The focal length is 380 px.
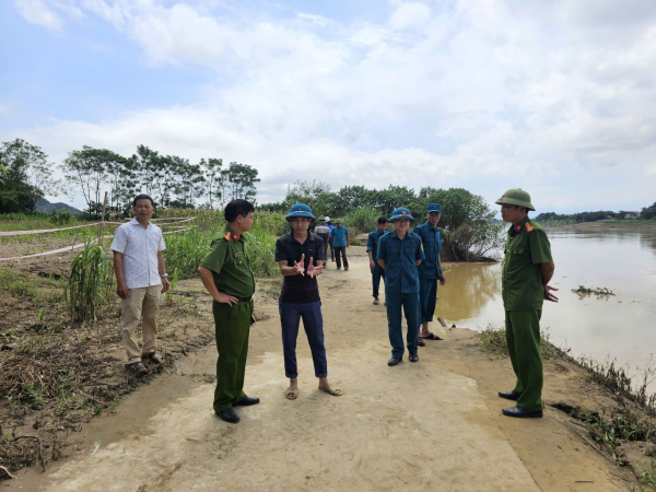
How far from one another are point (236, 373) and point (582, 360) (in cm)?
433

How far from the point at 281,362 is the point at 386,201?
28.5m

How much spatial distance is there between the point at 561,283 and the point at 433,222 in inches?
408

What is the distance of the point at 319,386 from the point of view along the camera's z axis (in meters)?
3.68

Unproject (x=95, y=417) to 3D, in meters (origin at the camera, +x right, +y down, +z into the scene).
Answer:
(-1.91, 1.40, 3.10)

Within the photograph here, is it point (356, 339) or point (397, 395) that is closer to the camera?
point (397, 395)

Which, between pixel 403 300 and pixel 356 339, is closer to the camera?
pixel 403 300

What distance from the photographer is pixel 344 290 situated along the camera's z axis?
30.3 feet

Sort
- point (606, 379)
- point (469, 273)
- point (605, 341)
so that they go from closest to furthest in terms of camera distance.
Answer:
point (606, 379) < point (605, 341) < point (469, 273)

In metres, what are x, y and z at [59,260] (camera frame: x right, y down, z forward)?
(-5.98, 0.33, 8.41)

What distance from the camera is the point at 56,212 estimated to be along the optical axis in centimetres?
2406

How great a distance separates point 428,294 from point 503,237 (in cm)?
1541

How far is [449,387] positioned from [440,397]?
0.96ft

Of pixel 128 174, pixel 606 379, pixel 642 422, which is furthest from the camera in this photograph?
pixel 128 174

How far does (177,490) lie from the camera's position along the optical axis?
7.38ft

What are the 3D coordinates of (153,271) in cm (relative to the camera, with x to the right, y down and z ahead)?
(-181, 27, 393)

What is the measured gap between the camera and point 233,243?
3.08m

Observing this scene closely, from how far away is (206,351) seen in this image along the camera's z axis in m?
4.77

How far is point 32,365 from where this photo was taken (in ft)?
11.6

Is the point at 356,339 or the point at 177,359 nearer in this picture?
the point at 177,359

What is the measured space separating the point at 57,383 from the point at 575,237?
5085 centimetres

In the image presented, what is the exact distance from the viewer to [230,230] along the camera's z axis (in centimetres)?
308

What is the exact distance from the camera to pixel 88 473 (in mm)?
2383
